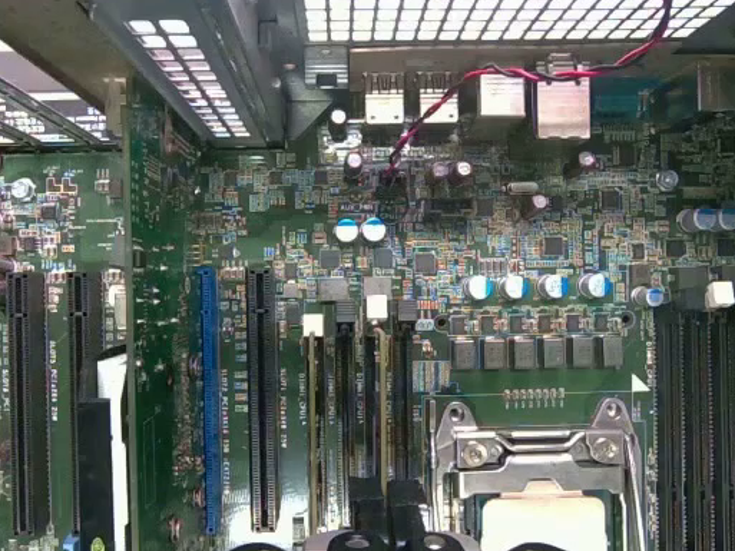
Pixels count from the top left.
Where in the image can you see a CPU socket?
(x=545, y=471)
